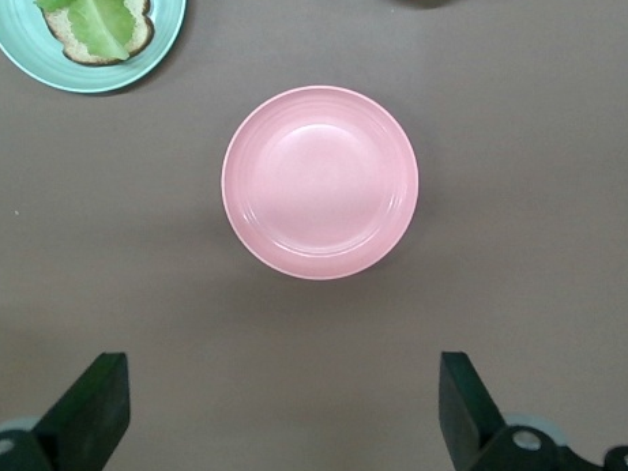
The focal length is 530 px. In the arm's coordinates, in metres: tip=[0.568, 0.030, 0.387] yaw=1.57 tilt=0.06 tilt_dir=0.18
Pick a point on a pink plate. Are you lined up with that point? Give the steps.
Pink plate: at (319, 180)
Where the gripper would land: (305, 171)
Offset right in the picture ≈ 0.014 m
Offset up in the picture ≈ -0.010 m
Picture right, in the arm's axes = (cos(yaw), sin(yaw)) = (cos(1.57), sin(1.57)) = (0.001, 1.000)
Picture up, in the arm's axes = (-sin(yaw), cos(yaw)) = (-1.000, 0.001)
Move = offset right × picture right + offset up × picture up = 0.014 × (0.001, 1.000) + (-0.010) × (-1.000, 0.001) = (0.010, 0.014) m
Target = tip + move = (0.568, 0.030) + (0.010, 0.014) = (0.578, 0.044) m
Length of the move = √(0.010² + 0.014²) = 0.017 m
Lined up (within 0.02 m)? 0.017 < 0.02, so yes
